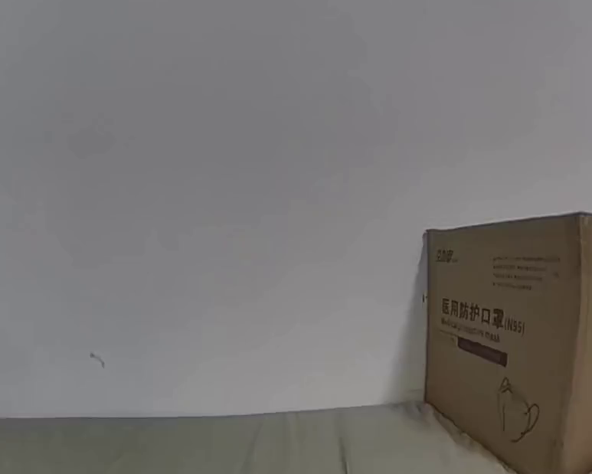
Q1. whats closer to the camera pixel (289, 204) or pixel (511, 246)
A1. pixel (511, 246)

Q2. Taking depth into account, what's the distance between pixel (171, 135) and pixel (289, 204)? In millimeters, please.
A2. about 366 mm

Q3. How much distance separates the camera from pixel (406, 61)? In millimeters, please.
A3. about 1224 mm

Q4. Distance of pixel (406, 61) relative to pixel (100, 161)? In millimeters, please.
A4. about 908 mm

